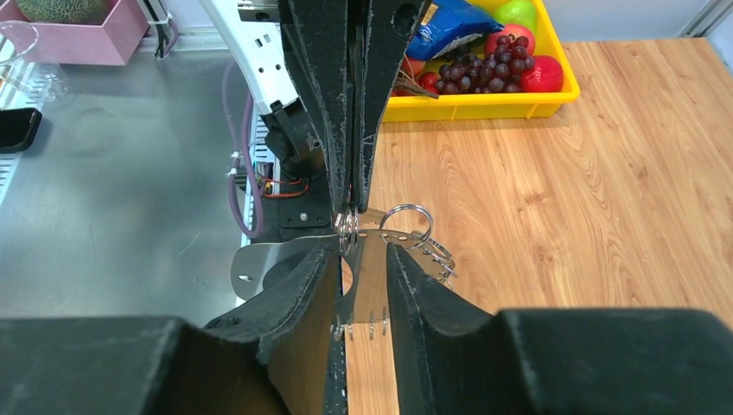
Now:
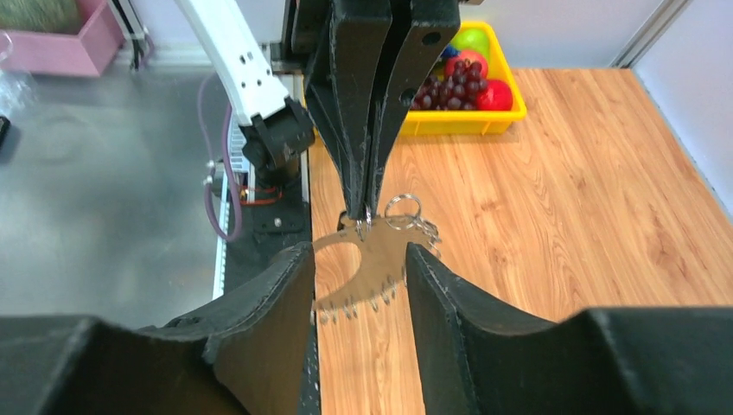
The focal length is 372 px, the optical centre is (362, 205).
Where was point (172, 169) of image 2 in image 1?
[197, 161]
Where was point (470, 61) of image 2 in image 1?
[515, 36]
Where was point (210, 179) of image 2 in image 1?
[234, 171]
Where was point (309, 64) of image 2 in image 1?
moved
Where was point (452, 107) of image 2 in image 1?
[494, 89]
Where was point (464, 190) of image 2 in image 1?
[506, 181]
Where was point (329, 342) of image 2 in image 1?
[358, 346]
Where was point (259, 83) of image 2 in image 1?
[278, 67]
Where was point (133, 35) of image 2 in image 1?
[157, 21]
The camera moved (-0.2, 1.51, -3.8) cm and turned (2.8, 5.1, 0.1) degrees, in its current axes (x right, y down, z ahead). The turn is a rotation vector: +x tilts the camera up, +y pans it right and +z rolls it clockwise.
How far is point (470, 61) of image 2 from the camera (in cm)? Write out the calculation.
Same point in image 1: (515, 36)
Lens distortion: small
Without the rotation = (515, 36) rotated by (-2.8, -5.1, -0.1) degrees = (475, 62)
Disparity in x = 475 - 470 = 5 px, too small to triangulate
Depth by eye ≈ 64.5 cm
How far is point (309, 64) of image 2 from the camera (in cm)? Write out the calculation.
Same point in image 1: it moved, so can't triangulate
Depth by eye ≈ 19.4 cm
